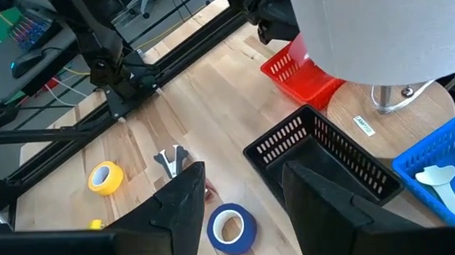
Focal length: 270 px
To grasp the blue tape roll, what opening width is needed, in inches? Reply in plain English. Answer: 2.5 inches or so.
Could you estimate how far the blue tape roll is from the camera, in inches? Reply in plain English. Answer: It's 12.7 inches away.
The black slotted plastic basket @ [305, 140] from the blue tape roll @ [236, 247], distance, in inches? Reply in plain English. Answer: I get 6.8 inches.
